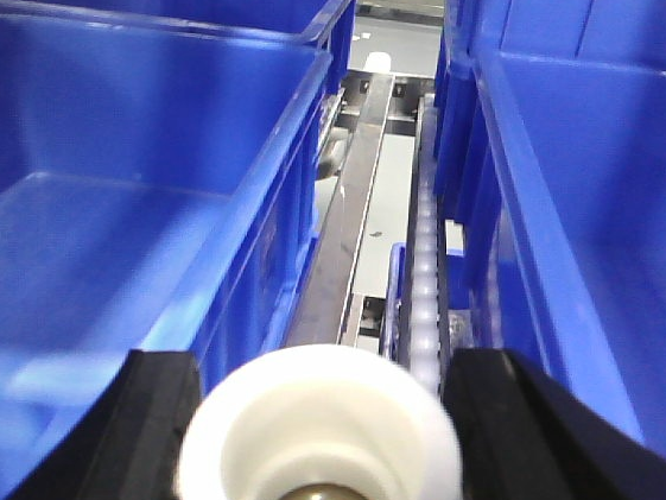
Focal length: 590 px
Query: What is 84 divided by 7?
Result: 84 divided by 7 is 12.
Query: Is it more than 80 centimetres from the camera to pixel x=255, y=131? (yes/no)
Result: No.
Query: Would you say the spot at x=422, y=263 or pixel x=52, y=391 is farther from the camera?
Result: Probably the spot at x=422, y=263.
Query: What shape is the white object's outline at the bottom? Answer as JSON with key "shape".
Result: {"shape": "round"}
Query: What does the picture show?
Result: Blue bins stand on either side of a gap with metal rails, with a round white object and dark gripper parts at the bottom.
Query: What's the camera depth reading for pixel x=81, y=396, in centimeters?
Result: Estimated at 18.6 centimetres.
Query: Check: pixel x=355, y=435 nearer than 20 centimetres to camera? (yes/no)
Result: Yes.
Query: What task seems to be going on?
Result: Possibly handling items among blue bins
